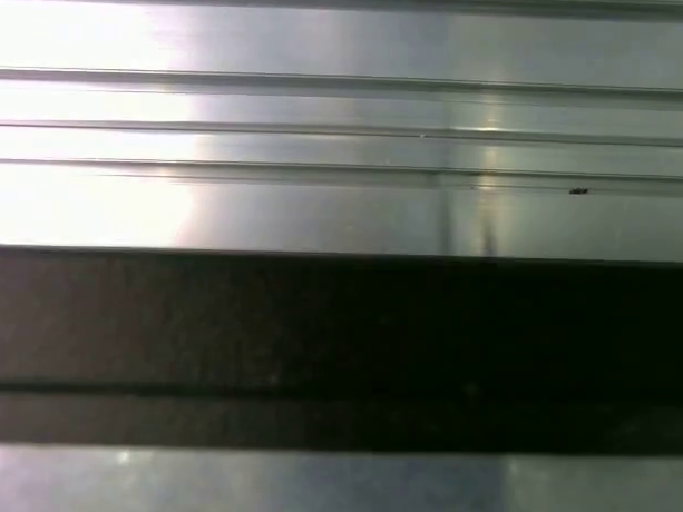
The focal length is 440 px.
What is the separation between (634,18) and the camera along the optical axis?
0.207 meters

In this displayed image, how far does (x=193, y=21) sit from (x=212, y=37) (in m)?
0.011

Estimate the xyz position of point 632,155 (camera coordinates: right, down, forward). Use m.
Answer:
(0.140, -0.048, 0.213)

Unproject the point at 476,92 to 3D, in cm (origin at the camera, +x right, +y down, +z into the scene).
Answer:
(6.3, -7.6, 20.6)

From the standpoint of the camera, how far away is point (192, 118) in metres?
0.204

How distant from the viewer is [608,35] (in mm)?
207

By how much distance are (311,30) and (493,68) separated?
0.085 m

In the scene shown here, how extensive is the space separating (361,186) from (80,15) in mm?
148

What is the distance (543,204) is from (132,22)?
20.7cm

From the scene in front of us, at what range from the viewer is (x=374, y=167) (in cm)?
20.9

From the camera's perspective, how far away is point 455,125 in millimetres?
208

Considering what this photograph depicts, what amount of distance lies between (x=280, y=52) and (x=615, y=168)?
0.549ft

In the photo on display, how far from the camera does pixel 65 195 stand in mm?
202

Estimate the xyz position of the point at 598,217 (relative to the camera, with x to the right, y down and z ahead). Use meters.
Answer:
(0.123, -0.018, 0.211)

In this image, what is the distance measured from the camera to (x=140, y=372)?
0.647 ft

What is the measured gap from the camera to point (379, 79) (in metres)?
0.202

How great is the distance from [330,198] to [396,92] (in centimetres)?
5.7

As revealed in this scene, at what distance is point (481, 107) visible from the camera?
0.208 m
